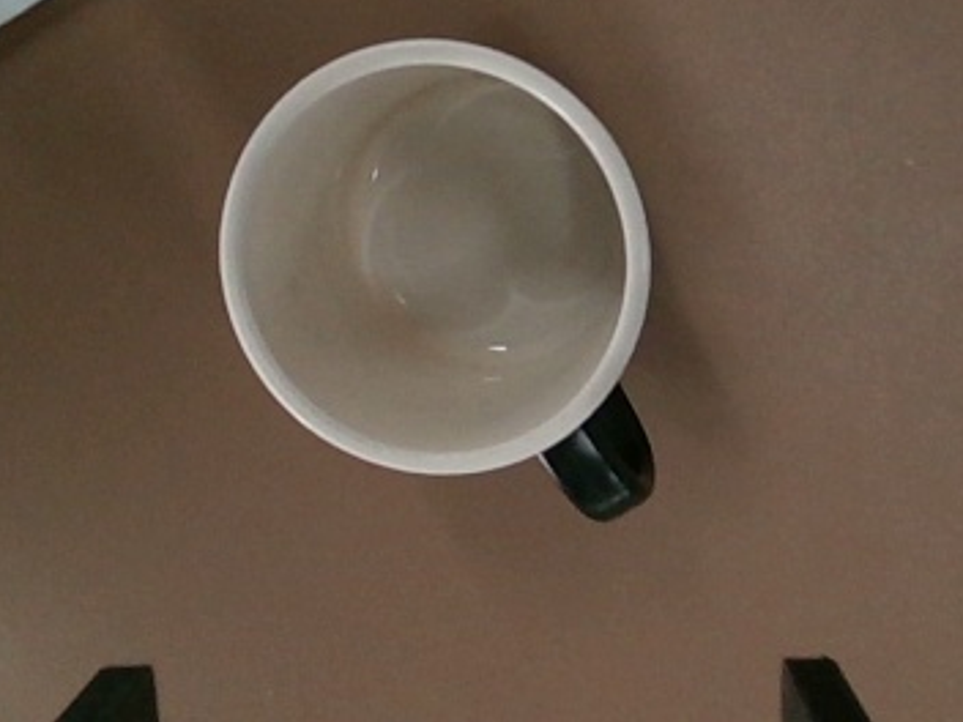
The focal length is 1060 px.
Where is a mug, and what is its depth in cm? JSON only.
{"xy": [439, 255], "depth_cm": 31.8}
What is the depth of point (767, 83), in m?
0.300
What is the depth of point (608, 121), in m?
0.307
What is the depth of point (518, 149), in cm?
31.1
